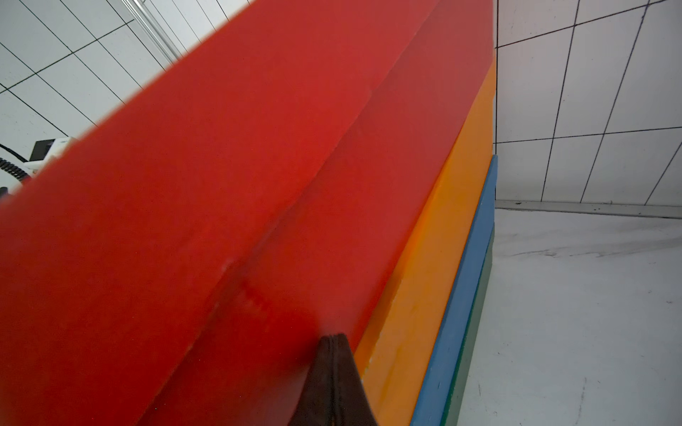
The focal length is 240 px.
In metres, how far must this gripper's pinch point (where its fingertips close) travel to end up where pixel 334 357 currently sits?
0.02

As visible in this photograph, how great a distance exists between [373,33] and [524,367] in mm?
464

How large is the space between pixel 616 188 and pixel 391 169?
56.3cm

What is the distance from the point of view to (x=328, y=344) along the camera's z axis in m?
0.09

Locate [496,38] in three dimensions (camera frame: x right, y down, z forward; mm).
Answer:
(232, -231, 339)

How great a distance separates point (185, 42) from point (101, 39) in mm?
178

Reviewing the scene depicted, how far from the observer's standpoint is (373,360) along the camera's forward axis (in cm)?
11.7

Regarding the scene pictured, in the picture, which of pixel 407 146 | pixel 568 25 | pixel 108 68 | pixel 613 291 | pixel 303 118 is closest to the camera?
pixel 303 118

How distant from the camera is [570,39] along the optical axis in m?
0.31

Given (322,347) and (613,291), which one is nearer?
(322,347)

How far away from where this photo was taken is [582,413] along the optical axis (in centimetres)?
30.1

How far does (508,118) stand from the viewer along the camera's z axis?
1.346 ft

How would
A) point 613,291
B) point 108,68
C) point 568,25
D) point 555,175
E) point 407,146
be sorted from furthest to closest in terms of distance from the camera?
point 108,68
point 555,175
point 613,291
point 568,25
point 407,146

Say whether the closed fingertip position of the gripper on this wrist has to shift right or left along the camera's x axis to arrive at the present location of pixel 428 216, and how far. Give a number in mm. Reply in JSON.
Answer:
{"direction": "right", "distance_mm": 55}

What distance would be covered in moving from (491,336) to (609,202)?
329mm

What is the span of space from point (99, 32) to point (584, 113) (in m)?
0.99

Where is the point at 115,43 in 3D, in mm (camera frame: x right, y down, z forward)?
(-539, -390, 587)

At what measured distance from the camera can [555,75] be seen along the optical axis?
13.44 inches

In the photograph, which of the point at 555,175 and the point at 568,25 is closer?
the point at 568,25

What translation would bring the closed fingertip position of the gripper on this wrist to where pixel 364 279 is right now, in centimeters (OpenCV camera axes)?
(1.3, -2.2, 1.4)

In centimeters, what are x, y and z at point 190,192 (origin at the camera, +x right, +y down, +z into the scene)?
(-3.1, -0.4, 5.1)

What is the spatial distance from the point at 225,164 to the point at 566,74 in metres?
0.48

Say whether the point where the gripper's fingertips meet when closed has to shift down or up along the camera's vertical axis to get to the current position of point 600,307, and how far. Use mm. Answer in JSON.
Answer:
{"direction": "down", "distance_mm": 81}

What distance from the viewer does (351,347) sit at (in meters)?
0.11

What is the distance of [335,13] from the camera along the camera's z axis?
0.227ft

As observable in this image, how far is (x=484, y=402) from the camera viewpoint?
0.35m

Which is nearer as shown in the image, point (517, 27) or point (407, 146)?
point (407, 146)
